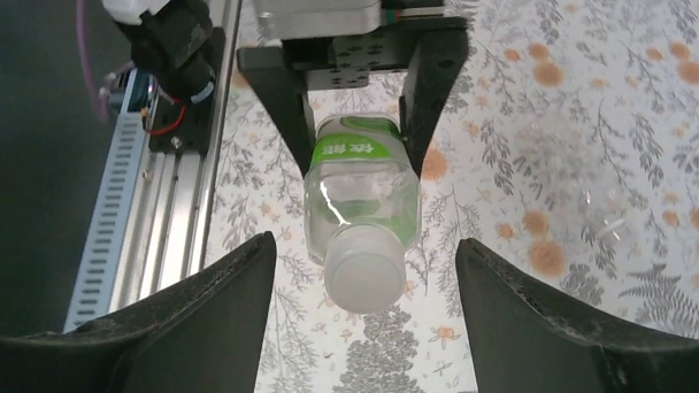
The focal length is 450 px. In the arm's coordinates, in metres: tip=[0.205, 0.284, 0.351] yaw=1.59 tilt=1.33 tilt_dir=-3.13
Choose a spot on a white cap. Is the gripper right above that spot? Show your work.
White cap: pixel (366, 271)
Where the gripper would land: (363, 269)
Offset right in the picture ≈ 0.001 m
Offset up in the picture ≈ 0.000 m
Picture right, in the arm's axes = (cos(yaw), sin(yaw)) = (cos(1.59), sin(1.59)) = (-0.019, 1.000)
Picture up, in the arm's axes = (-sin(yaw), cos(yaw)) = (-1.000, -0.019)
Move = offset right × picture right + offset up × picture up = 0.001 × (-0.019, 1.000) + 0.000 × (-1.000, -0.019) = (0.000, 0.001) m
Target = tip + move = (0.205, 0.284) + (0.000, 0.001) = (0.205, 0.285) m
Length of the move = √(0.000² + 0.001²) = 0.001 m
Lined up (within 0.02 m)? 0.001 < 0.02, so yes
